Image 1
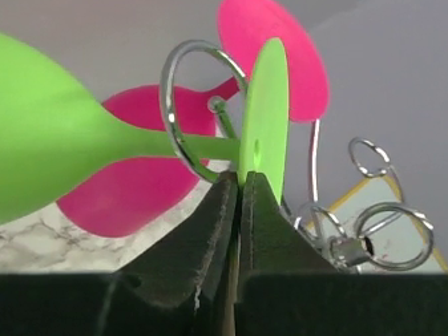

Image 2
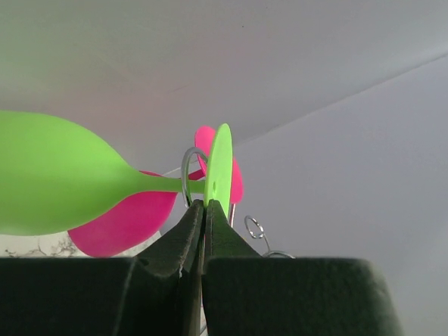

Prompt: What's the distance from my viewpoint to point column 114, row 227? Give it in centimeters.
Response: 28.9 centimeters

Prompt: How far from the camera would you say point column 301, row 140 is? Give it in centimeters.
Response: 80.8 centimeters

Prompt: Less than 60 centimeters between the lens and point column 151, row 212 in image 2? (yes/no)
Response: yes

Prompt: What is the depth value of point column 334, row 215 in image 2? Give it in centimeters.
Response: 78.1 centimeters

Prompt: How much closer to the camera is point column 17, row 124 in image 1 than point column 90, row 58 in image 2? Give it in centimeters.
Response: 7.4 centimeters

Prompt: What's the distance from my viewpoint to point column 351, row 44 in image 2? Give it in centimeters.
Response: 38.3 centimeters

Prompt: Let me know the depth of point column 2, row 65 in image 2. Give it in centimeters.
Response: 19.7 centimeters

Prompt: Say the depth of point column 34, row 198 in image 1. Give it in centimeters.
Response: 15.9 centimeters

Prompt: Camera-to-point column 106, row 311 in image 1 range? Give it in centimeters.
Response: 3.7 centimeters

